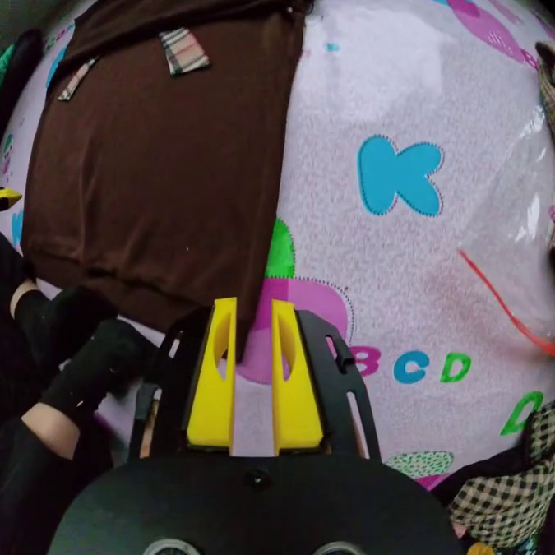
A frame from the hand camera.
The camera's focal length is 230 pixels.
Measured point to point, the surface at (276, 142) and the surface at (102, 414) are 566 mm apart.
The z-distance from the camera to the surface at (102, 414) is 335 mm.
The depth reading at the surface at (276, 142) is 202 mm.
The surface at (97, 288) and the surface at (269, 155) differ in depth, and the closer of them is the surface at (269, 155).
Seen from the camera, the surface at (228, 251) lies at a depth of 227 mm.
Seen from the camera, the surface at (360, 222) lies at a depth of 204 mm.
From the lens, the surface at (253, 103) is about 198 mm away.
